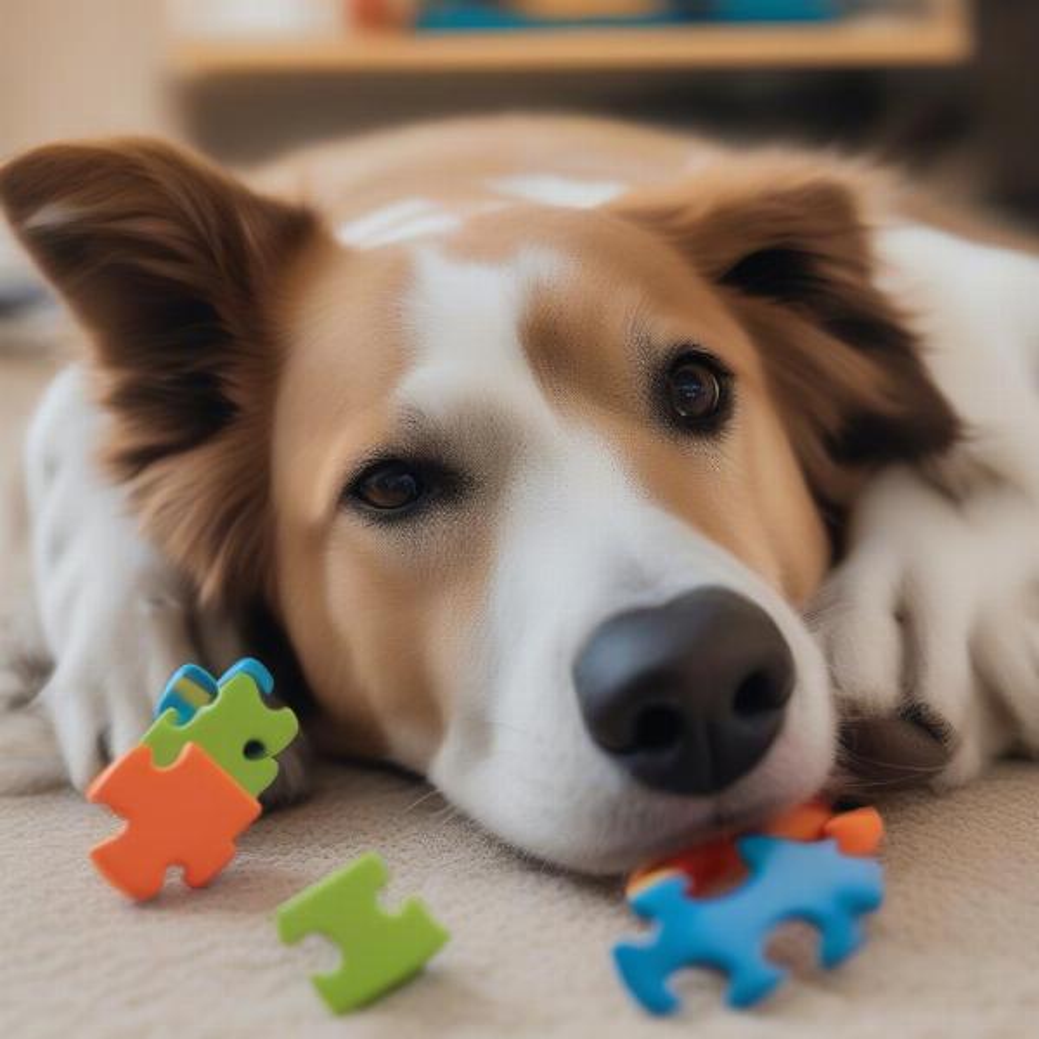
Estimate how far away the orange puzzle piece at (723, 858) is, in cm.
33.1
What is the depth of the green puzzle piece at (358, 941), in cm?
30.2
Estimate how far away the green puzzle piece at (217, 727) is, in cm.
36.1
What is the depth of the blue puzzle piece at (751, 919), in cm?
29.7
